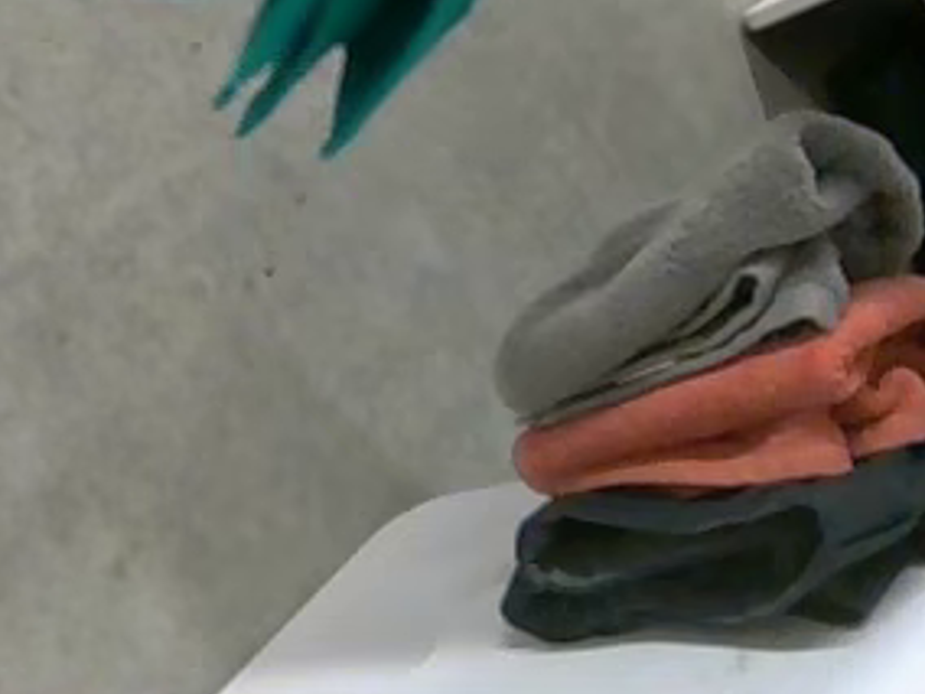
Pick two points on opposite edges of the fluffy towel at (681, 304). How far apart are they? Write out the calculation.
Physical size ~ 22.6 cm
Edge pixels: (523, 415), (895, 157)
Size in the image = sqrt((895 - 523)**2 + (415 - 157)**2) = 453 px
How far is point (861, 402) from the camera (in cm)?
58.7
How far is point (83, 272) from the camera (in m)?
0.84
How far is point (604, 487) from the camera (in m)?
0.65
